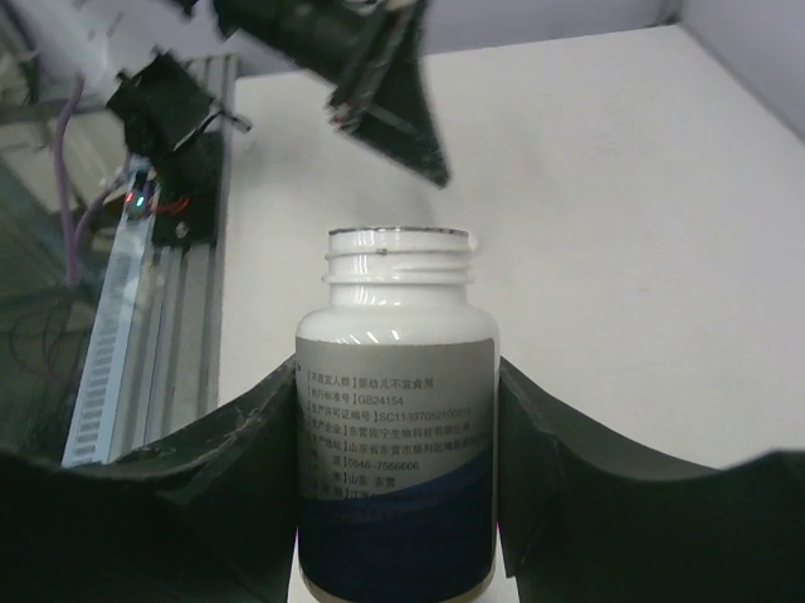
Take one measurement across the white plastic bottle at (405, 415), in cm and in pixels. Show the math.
Real span ≈ 4.5 cm
Endpoints: (299, 415), (496, 415)
Span in pixels = 496 − 299 = 197 px
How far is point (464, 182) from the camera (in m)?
0.57
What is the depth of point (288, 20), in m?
0.33
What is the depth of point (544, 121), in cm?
63.3
